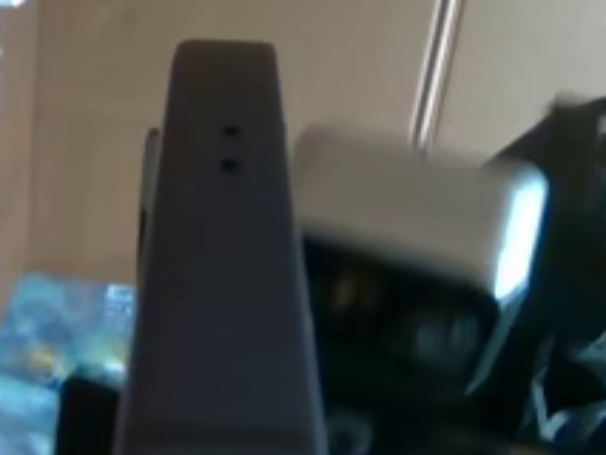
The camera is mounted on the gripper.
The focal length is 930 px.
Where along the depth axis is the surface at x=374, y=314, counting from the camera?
Depth: 166 mm.
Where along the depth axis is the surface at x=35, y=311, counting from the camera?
Depth: 1120 mm.
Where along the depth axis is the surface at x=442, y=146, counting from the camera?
Depth: 1071 mm.
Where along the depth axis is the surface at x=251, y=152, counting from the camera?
Depth: 110 mm.
